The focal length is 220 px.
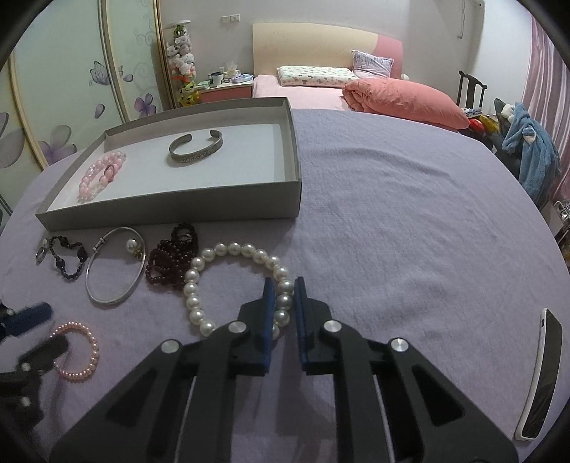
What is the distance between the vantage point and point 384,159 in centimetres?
22.2

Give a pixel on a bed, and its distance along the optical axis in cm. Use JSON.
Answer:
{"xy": [392, 185], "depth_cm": 19.2}

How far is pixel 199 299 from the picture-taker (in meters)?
0.122

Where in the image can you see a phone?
(538,378)

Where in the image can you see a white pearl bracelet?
(214,281)

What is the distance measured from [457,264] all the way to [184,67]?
2.160 meters

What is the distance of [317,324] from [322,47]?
2189 millimetres

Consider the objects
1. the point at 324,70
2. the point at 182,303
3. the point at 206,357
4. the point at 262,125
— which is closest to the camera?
the point at 206,357

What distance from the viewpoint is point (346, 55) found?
1.466 m

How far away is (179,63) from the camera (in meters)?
1.309

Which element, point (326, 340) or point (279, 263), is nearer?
point (326, 340)

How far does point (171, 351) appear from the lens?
0.061m

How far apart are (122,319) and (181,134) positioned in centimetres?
26.2

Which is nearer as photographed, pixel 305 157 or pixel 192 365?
pixel 192 365

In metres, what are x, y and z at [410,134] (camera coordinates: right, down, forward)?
(0.200, -0.154, 0.279)

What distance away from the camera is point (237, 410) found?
0.082m

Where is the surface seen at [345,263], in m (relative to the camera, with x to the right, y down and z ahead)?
(0.040, 0.020, 0.139)

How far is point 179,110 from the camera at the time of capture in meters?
0.264

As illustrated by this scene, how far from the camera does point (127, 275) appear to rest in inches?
5.13

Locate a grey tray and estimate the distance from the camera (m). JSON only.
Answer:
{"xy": [171, 207], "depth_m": 0.144}

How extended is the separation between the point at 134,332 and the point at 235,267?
0.271 ft
